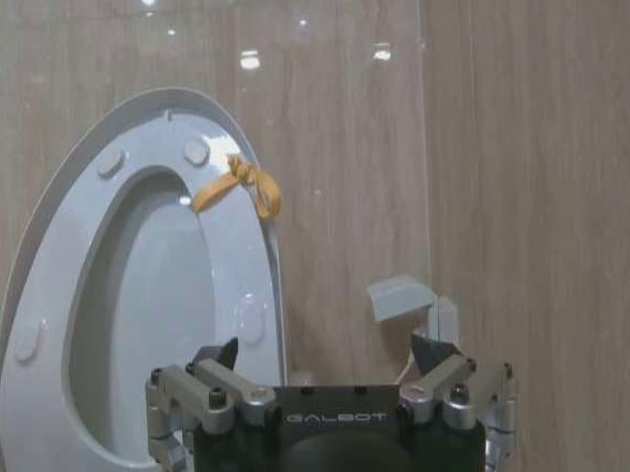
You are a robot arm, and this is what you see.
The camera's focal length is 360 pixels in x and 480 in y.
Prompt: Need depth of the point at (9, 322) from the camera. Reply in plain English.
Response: Looks like 44.7 cm.

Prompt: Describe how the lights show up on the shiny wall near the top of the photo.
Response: As small bright reflected spots

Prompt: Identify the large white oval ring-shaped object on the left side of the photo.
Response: It is a raised toilet seat.

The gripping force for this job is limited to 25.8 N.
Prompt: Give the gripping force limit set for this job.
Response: 25.8 N

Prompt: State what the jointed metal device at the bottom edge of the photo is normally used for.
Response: Gripping and holding objects

